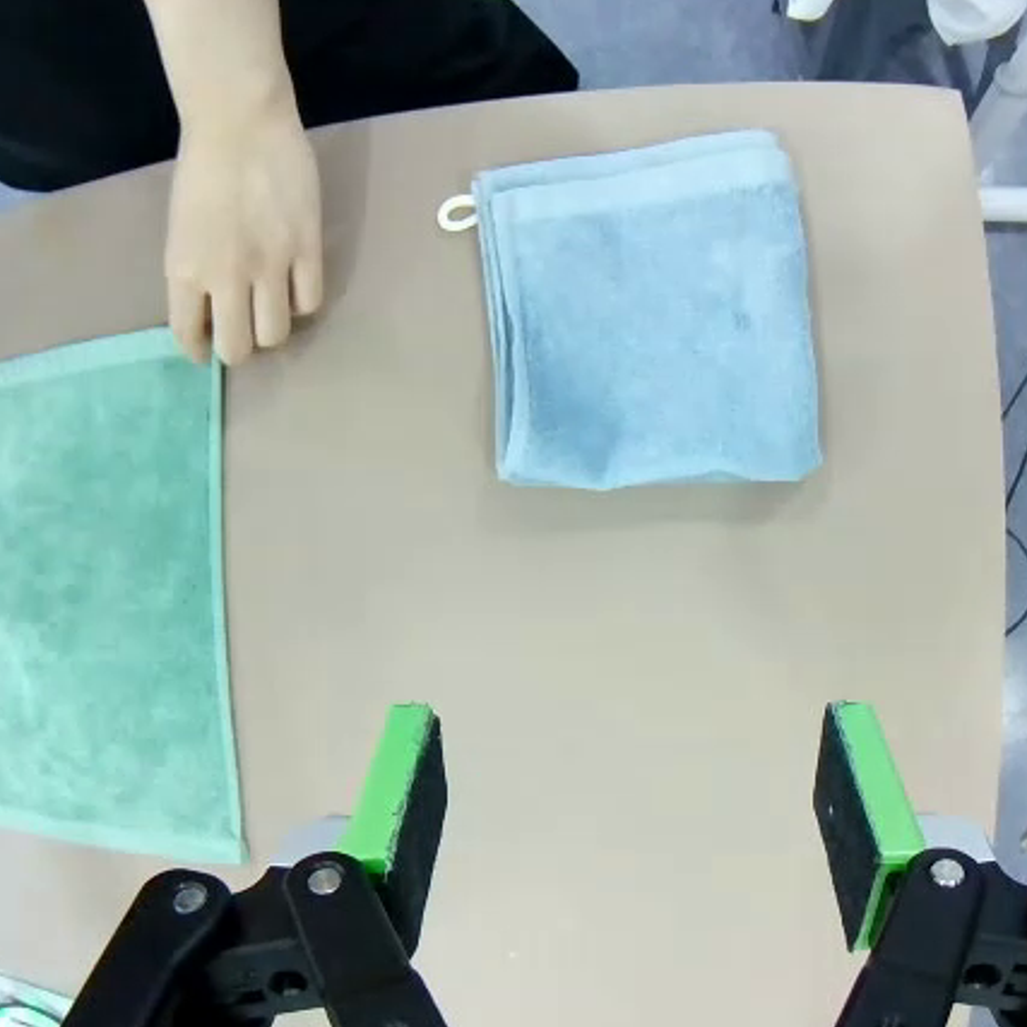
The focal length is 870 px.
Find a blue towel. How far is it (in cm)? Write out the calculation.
Position in the image: (648, 280)
Edge pixels: (490, 329), (807, 302)
Size in the image = √((807 - 490)² + (329 - 302)²) = 318 px
Real size ≈ 16.5 cm
Depth = focal length · real size / size in the image = 870 · 16.5 / 318 = 45.1 cm
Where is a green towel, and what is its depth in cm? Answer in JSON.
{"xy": [58, 518], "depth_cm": 50.4}
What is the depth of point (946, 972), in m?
0.081
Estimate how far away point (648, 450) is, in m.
0.430
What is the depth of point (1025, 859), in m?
1.272
